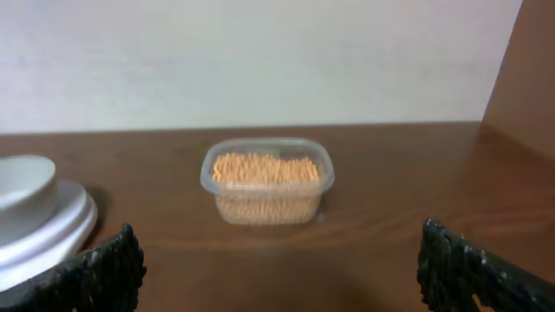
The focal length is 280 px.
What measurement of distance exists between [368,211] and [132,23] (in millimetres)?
519

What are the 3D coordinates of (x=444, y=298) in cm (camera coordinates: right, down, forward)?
(4.7, 4.0, 7.7)

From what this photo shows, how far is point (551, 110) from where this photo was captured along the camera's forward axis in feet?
1.672

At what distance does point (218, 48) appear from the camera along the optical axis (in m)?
0.544

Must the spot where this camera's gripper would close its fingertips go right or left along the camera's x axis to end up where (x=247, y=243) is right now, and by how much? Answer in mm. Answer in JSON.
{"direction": "left", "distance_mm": 32}

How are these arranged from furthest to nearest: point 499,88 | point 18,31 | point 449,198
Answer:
point 499,88 → point 18,31 → point 449,198

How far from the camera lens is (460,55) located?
58.8 cm

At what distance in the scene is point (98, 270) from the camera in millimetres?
76

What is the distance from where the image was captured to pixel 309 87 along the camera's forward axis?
1.947 ft

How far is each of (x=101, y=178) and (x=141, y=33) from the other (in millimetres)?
277

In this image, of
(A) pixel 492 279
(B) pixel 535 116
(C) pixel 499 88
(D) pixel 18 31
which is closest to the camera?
(A) pixel 492 279

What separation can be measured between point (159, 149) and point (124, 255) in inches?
19.10

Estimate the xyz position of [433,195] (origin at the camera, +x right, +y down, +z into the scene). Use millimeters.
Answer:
(233, 60, 412)

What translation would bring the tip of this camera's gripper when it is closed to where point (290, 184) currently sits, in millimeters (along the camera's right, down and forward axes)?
(17, -2, 219)

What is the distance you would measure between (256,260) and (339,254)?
94 millimetres

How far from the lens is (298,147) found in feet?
1.308

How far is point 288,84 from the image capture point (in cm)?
58.8

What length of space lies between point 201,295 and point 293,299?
0.090 m

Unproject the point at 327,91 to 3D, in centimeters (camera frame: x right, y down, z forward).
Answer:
(11.2, -13.5, 60.2)

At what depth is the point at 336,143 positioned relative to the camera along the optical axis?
0.559 meters

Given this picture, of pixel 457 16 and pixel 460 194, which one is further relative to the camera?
pixel 457 16

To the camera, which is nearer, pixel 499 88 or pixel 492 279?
pixel 492 279

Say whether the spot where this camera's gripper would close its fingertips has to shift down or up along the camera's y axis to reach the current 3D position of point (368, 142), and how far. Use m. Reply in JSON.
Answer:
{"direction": "up", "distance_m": 0.059}

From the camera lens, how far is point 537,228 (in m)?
0.350

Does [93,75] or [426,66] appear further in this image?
[426,66]

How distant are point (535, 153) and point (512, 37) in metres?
0.248

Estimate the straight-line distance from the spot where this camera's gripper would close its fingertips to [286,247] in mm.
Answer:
242
